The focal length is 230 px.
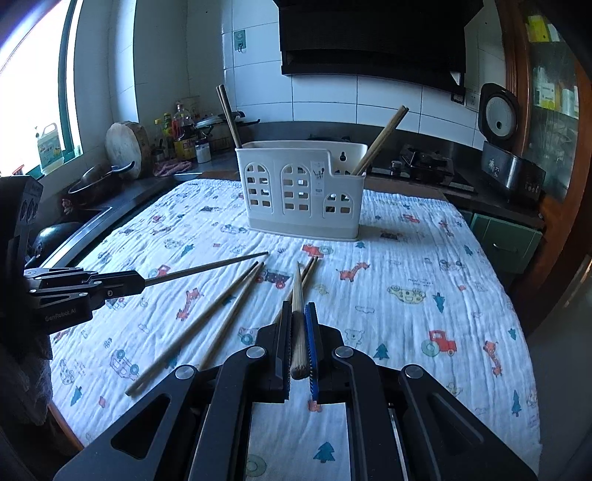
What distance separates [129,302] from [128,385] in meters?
0.13

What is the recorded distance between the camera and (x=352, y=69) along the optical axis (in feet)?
2.54

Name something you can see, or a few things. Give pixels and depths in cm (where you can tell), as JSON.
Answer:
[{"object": "light chopstick", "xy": [298, 296]}, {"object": "rice cooker", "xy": [498, 118]}, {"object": "white utensil holder", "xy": [302, 189], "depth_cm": 31.8}, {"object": "stove", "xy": [426, 163], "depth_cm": 74.6}]

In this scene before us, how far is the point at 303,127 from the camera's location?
1.05 meters

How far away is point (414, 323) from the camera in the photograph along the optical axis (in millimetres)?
220

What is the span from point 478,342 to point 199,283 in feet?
1.18

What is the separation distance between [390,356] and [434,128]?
1.16 metres

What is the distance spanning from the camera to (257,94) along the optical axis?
1000mm

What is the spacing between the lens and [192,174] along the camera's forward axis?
0.78 m

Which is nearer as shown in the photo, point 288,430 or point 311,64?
point 288,430

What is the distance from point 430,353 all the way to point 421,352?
0.46 inches

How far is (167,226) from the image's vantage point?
423mm

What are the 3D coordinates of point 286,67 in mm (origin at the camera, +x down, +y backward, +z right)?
(-887, -834, -43)

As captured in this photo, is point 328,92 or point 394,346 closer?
point 394,346

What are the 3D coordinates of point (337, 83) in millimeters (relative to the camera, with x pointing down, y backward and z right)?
(-825, -881, 210)

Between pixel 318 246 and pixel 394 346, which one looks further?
pixel 318 246

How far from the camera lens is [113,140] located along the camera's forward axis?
2.335ft

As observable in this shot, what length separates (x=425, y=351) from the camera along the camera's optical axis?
0.624ft
